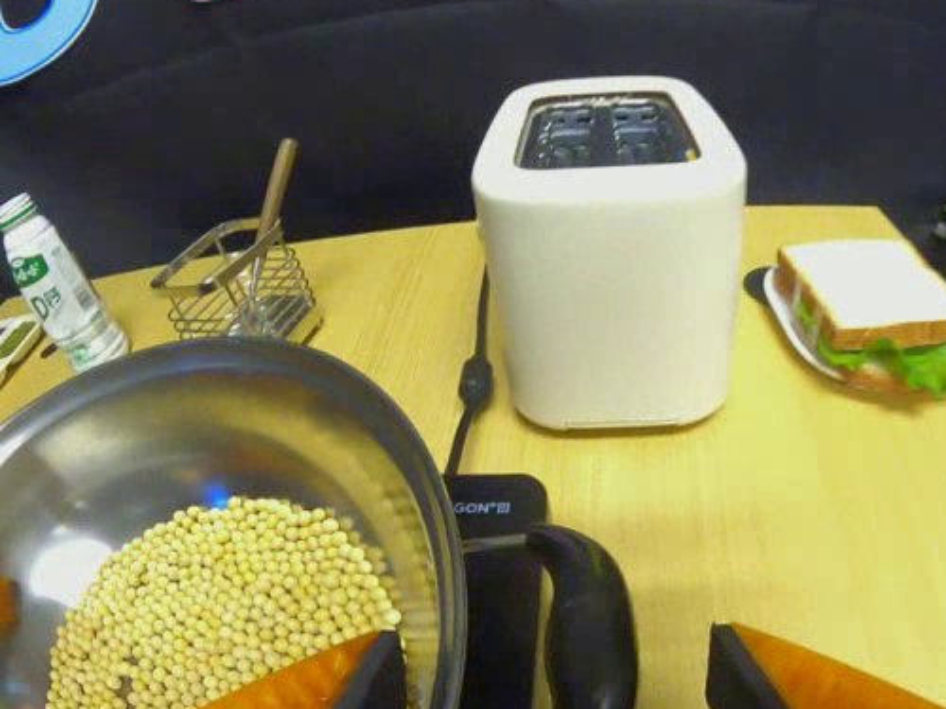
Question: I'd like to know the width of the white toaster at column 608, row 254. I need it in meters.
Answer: Around 0.119 m across.

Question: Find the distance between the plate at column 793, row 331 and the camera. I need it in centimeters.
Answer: Maybe 38.1 cm.

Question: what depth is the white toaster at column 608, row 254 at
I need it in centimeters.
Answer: I'd say 26.3 cm.

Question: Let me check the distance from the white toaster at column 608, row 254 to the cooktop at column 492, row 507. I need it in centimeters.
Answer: roughly 13.6 cm

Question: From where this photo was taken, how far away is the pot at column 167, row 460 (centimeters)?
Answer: Estimated at 26.1 cm.

